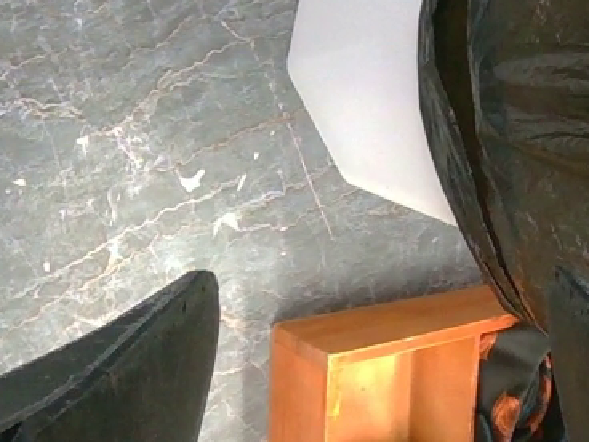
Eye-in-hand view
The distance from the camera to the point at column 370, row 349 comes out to 298 mm.
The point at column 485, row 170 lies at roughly 165 mm from the camera.
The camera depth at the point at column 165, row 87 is 282 mm.
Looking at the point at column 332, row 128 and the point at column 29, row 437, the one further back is the point at column 332, row 128.
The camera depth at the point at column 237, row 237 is 311 mm.
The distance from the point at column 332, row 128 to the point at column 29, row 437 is 246 mm.
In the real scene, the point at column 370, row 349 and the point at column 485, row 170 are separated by 150 mm, point to point.
